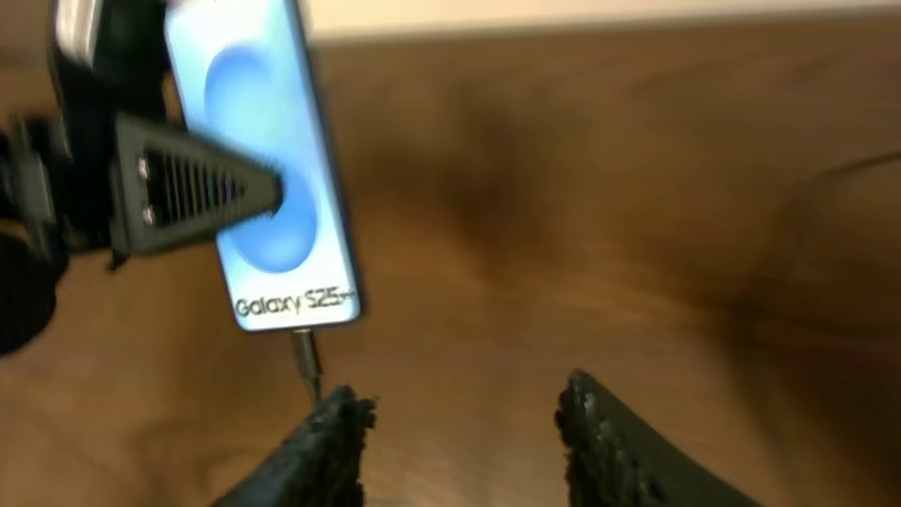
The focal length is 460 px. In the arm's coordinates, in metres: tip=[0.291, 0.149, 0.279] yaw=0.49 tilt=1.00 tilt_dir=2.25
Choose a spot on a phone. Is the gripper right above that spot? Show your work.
Phone: pixel (235, 42)
Spot straight below the gripper: (553, 495)
Offset right in the picture ~ -0.090 m
Offset up in the picture ~ 0.151 m
Picture right, in the arm's axes = (cos(yaw), sin(yaw)) = (cos(0.49), sin(0.49)) = (0.882, 0.471)
Picture up, in the arm's axes = (-sin(yaw), cos(yaw)) = (-0.471, 0.882)
Move = offset right * picture right + offset up * picture up = -0.090 * (0.882, 0.471) + 0.151 * (-0.471, 0.882) = (-0.151, 0.091) m
New position = tip + move = (0.291, 0.149) + (-0.151, 0.091) = (0.140, 0.240) m
Length of the move = sqrt((-0.151)**2 + 0.091**2) = 0.176 m
Lined up (within 0.02 m)? 0.176 >= 0.02, so no
